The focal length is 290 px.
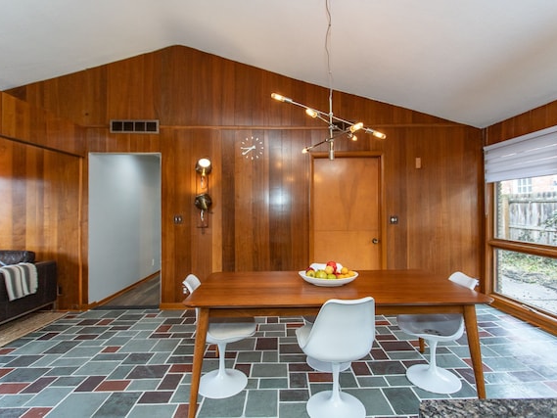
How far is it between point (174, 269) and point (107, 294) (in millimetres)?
1166

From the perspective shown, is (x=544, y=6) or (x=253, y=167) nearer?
(x=544, y=6)

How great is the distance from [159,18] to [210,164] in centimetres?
171

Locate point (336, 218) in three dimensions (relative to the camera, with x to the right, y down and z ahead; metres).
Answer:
(0.79, 0.13, 3.95)

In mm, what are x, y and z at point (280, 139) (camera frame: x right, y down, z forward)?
(31, -931, 3903)

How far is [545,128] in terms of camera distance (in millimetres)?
2953

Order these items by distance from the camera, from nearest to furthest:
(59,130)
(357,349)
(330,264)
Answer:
1. (357,349)
2. (330,264)
3. (59,130)

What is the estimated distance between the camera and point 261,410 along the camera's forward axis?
1.91 meters

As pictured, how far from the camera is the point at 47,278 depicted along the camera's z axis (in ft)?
11.7

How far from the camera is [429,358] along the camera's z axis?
2474 mm

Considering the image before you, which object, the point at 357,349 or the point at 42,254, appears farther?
the point at 42,254

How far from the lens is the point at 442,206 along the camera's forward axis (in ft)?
12.8

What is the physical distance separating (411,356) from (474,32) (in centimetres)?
278

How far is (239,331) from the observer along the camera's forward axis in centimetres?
205

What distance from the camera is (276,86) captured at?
389 cm

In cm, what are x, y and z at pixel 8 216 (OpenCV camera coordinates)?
(-344, 10, 382)

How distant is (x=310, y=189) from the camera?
3889 mm

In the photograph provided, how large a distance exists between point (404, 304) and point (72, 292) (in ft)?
13.1

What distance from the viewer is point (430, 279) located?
234 centimetres

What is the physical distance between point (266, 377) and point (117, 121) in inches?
139

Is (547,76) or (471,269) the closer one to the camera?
(547,76)

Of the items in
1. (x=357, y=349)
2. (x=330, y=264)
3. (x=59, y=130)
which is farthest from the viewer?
(x=59, y=130)

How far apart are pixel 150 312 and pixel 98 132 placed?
243cm
